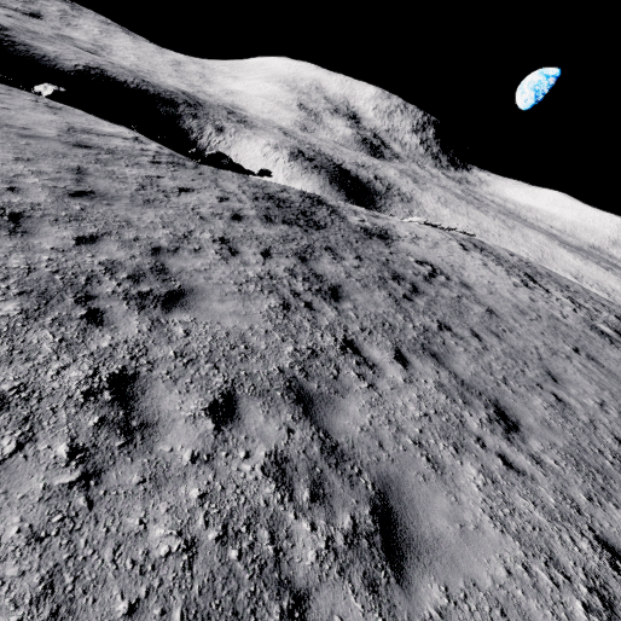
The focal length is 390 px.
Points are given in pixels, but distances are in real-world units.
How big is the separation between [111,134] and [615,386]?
1877cm

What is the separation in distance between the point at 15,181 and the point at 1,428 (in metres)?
6.25

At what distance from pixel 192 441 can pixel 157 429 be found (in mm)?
332

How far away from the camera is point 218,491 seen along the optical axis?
3136 mm

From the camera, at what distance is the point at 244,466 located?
137 inches

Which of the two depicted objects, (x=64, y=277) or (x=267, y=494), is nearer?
(x=267, y=494)

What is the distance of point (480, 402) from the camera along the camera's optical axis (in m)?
7.04

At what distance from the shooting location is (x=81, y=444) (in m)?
2.92

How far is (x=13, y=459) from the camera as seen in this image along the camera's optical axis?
258 centimetres

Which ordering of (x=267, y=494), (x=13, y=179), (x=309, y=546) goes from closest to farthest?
1. (x=309, y=546)
2. (x=267, y=494)
3. (x=13, y=179)

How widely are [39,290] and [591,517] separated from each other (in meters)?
7.46

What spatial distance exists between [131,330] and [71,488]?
2249mm

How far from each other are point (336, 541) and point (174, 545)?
134 centimetres

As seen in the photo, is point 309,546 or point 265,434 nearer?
point 309,546

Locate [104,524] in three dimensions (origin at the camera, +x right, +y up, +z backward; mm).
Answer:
(-1380, -1431, -2497)

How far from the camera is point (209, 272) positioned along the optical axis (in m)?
7.16

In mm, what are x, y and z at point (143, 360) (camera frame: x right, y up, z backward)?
(-1853, -551, -4136)

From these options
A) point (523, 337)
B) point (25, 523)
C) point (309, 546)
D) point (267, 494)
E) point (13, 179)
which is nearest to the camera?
point (25, 523)

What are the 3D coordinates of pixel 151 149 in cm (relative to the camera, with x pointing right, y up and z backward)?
(-629, 635, -1473)

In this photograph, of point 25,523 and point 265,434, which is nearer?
point 25,523

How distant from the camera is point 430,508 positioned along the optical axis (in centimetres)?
414

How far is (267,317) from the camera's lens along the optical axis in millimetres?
6561

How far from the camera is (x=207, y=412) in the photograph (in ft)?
12.7
